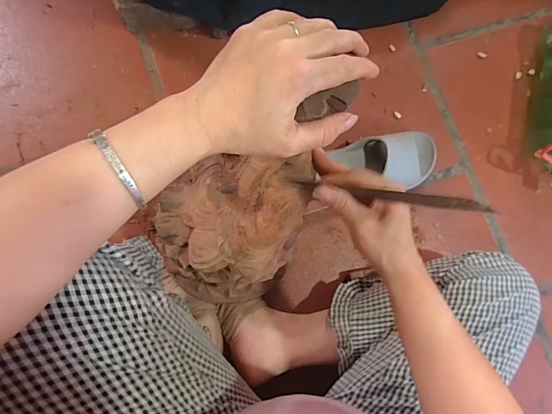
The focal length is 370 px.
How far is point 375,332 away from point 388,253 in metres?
0.25

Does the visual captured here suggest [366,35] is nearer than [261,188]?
No

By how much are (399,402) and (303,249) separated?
274mm

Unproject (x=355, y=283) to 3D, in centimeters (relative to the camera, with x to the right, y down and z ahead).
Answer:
(13.1, 12.7, 60.9)

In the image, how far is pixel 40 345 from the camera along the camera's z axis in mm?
244

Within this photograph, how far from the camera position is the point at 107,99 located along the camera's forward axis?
68.5cm

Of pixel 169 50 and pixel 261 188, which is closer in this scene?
pixel 261 188

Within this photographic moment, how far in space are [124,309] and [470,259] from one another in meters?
0.48

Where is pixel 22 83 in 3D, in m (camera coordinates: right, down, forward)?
(-0.471, -0.230, 0.681)

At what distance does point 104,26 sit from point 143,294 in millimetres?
612

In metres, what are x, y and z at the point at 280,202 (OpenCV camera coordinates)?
(0.005, -0.005, 0.377)

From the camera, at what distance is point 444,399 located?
0.33 m

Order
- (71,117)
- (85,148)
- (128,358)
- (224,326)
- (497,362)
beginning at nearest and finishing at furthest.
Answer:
(85,148) → (128,358) → (497,362) → (224,326) → (71,117)

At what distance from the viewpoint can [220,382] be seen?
1.239 ft

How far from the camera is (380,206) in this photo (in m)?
0.35

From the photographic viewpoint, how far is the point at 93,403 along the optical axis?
0.27m

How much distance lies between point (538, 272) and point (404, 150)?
358 mm

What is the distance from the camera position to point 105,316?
0.28m

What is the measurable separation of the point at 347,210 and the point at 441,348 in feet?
0.49

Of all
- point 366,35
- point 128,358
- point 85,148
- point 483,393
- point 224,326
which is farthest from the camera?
point 366,35

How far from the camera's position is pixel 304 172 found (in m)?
0.37

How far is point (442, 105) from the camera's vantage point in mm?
729

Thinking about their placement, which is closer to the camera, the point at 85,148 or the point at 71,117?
the point at 85,148
